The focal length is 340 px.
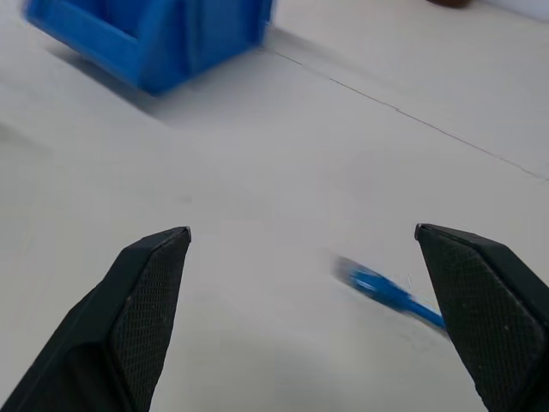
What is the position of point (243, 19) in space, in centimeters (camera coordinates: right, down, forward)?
(-2.2, -14.9, 26.7)

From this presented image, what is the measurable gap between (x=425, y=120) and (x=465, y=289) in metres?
0.237

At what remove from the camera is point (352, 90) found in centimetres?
29.5

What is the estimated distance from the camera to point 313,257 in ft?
0.564

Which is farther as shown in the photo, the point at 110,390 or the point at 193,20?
the point at 193,20

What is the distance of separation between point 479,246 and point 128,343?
0.252 ft

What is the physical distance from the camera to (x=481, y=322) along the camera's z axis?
0.235 ft

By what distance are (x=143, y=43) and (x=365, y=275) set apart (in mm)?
189

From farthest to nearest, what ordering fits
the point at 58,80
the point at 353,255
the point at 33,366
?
the point at 58,80, the point at 353,255, the point at 33,366

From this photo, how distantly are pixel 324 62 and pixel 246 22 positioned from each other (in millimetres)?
80

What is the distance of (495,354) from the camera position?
0.220 feet

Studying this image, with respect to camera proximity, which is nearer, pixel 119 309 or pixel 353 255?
pixel 119 309

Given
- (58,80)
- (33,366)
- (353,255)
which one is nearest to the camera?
(33,366)

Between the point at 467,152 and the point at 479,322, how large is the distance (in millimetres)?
227

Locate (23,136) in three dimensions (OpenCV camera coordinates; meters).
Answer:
(-0.158, -0.045, 0.215)

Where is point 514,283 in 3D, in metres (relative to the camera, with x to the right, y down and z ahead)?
(0.047, 0.015, 0.065)

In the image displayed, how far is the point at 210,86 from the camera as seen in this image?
266mm

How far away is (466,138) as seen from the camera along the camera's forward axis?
0.271m

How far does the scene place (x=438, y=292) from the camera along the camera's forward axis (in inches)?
3.54

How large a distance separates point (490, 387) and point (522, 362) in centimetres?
1.2

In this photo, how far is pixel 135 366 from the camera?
0.064 metres

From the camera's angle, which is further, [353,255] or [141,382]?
[353,255]

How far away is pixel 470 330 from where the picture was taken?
75mm
